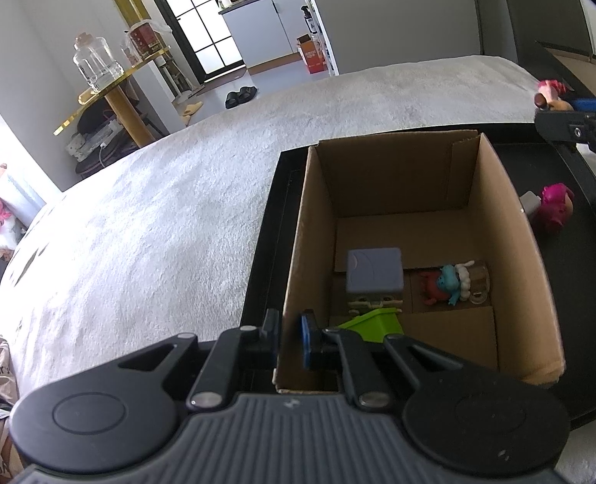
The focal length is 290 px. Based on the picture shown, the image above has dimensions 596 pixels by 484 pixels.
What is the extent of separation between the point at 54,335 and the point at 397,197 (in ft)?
1.916

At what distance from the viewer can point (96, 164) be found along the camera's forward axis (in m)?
1.174

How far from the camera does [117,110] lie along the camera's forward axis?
0.834 m

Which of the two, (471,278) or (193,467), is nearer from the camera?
(193,467)

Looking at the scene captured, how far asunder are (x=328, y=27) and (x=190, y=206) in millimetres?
1295

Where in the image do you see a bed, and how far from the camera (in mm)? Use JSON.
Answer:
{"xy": [160, 221], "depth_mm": 430}

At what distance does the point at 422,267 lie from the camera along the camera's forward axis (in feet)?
0.731

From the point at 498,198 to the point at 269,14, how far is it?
8.719 feet

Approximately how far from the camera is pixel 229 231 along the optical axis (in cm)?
34.9

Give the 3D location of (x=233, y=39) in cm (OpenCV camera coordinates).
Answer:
(-57.5, -187.9, 210.2)

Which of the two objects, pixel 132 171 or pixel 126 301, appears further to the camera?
pixel 132 171

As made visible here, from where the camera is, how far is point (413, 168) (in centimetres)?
22.1

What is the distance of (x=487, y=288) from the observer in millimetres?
186

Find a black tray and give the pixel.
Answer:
(564,175)

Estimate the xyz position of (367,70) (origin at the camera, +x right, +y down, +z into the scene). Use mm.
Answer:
(167, -406, 574)

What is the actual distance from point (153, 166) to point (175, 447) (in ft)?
2.272

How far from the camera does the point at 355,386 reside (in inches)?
2.45

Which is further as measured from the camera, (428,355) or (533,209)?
(533,209)

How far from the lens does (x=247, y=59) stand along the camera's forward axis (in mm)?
2282
